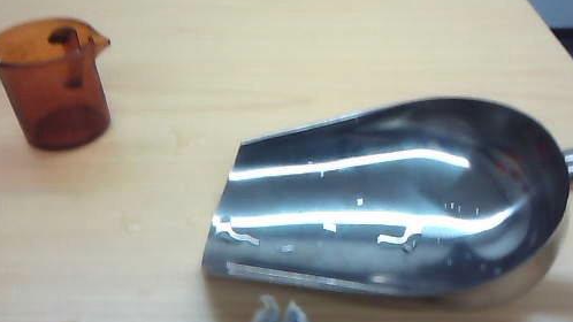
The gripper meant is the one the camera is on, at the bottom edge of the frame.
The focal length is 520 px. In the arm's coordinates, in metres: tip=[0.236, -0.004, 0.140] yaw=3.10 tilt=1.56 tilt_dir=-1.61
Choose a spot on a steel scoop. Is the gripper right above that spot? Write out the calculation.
Steel scoop: pixel (405, 193)
Spot straight below the gripper: below the picture
Error right in the picture ≈ 0.043 m
Error up in the picture ≈ 0.140 m
Picture right, in the arm's axes = (cos(yaw), sin(yaw)) = (cos(3.10), sin(3.10)) = (-0.999, 0.042)
Picture up, in the arm's axes = (-sin(yaw), cos(yaw)) = (-0.042, -0.999)
Move = error right × picture right + error up × picture up = 0.043 × (-0.999, 0.042) + 0.140 × (-0.042, -0.999) = (-0.049, -0.138) m
Goal = tip + move = (0.236, -0.004) + (-0.049, -0.138) = (0.187, -0.142) m
Distance to move = √((-0.049)² + (-0.138)²) = 0.146 m
Lined up (within 0.02 m)? 0.146 ≥ 0.02, so no
